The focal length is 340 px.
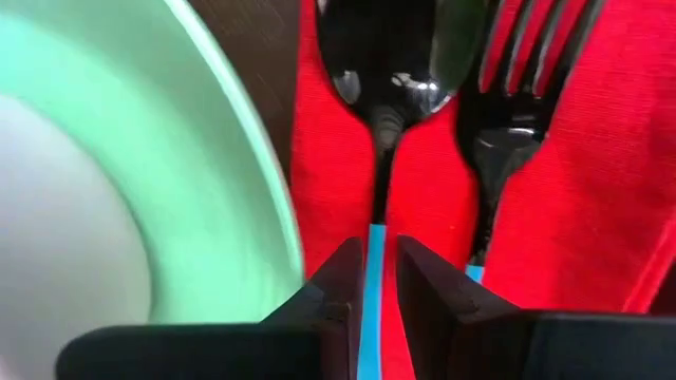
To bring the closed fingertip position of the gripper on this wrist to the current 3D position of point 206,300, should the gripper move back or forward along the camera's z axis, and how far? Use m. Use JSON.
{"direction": "forward", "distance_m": 0.021}

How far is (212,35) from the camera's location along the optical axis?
0.104 meters

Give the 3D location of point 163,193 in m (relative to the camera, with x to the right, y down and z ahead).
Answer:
(-0.063, 0.001, 0.118)

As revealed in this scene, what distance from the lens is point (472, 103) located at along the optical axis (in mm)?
92

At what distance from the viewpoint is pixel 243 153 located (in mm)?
106

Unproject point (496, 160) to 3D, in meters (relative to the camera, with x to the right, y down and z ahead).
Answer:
(0.043, -0.009, 0.096)

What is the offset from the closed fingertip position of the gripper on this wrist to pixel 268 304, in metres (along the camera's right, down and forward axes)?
(-0.037, 0.022, 0.013)

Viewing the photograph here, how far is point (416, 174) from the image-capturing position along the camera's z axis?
10.2cm

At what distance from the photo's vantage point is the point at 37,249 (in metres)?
0.128

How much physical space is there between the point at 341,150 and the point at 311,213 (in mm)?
24

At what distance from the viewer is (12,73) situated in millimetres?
113

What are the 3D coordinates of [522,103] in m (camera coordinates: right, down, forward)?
(0.047, -0.023, 0.089)

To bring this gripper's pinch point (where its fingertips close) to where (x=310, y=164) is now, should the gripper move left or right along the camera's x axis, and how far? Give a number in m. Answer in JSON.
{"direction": "left", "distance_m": 0.021}

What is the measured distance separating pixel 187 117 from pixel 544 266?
4.66 inches

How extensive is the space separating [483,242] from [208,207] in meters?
0.090

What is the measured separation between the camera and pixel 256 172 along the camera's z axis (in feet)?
0.349

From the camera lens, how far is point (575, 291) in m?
0.102

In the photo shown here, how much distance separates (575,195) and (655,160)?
1.9 centimetres

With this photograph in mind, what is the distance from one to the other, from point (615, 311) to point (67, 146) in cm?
18.4

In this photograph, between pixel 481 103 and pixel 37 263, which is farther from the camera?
pixel 37 263

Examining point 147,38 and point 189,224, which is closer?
point 147,38

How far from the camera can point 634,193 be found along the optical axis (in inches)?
3.50

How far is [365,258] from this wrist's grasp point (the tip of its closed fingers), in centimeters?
0.6

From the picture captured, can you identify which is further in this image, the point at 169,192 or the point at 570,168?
the point at 169,192

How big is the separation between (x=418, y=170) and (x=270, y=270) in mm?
60
